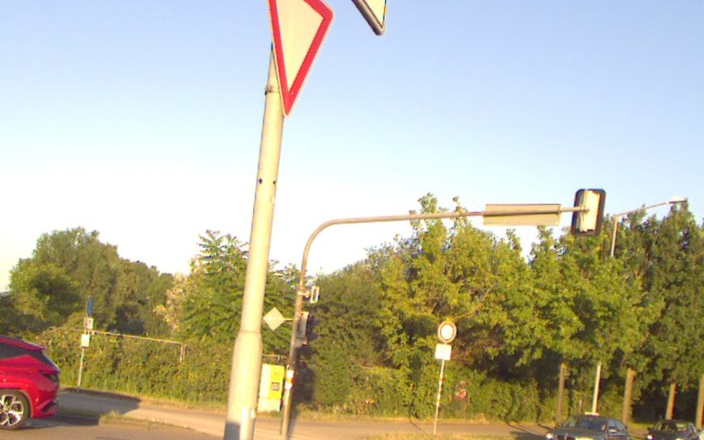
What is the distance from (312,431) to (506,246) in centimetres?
1291

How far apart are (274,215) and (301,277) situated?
2811 centimetres

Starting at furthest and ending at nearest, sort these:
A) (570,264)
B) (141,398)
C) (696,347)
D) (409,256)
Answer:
1. (696,347)
2. (409,256)
3. (570,264)
4. (141,398)

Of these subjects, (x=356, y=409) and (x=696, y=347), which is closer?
(x=356, y=409)

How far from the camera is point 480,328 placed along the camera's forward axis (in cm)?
3730

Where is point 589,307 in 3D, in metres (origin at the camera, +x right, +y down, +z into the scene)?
(8.76, 3.18, 33.58)

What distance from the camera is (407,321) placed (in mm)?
34224

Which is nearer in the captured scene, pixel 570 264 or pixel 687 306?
pixel 570 264

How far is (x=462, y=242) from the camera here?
34070 millimetres

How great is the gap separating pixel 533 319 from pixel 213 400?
1257 centimetres

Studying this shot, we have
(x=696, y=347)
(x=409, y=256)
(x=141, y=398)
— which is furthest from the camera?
(x=696, y=347)

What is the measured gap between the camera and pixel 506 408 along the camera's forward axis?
42077 millimetres

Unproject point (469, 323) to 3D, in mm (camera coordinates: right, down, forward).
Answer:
(4526, 3902, 34827)

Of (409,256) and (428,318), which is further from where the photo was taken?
(409,256)

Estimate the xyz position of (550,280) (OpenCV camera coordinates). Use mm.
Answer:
(7576, 2289, 34817)

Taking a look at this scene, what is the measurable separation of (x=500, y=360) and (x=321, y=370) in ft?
41.4

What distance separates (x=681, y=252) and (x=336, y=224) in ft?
80.8

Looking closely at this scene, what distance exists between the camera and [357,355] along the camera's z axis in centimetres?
3348

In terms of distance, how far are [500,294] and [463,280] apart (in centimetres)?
399

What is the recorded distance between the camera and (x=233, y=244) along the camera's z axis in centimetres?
3297

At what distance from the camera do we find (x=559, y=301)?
33959 millimetres

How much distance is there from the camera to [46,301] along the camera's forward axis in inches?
2753

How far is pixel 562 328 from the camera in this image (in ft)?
109
